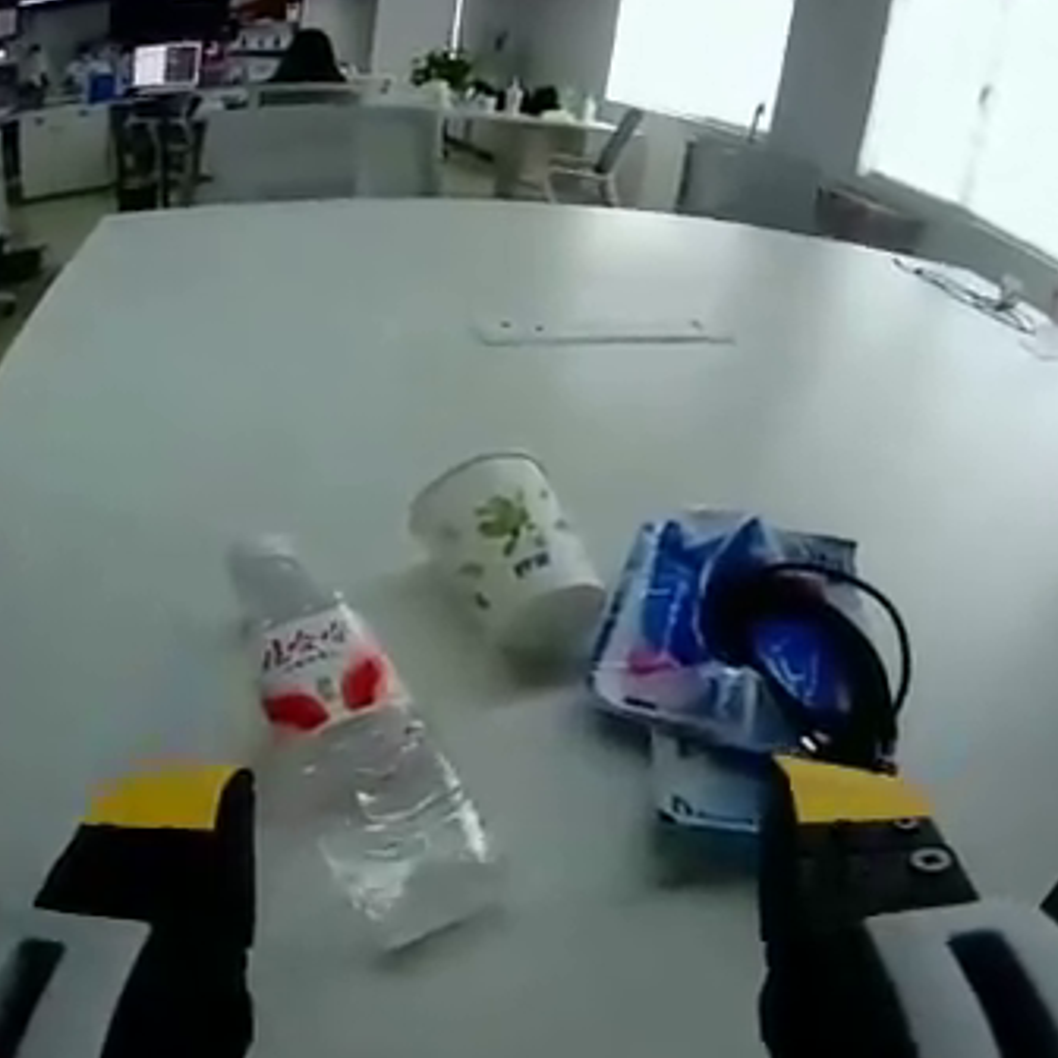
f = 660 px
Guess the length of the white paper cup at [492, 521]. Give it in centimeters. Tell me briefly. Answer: Looks like 10 cm.
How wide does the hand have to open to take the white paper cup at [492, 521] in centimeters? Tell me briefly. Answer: Somewhere near 6 cm.
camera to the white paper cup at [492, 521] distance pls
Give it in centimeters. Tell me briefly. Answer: The white paper cup at [492, 521] sits about 29 cm away.
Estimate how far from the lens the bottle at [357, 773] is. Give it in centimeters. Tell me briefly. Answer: That's 19 cm.
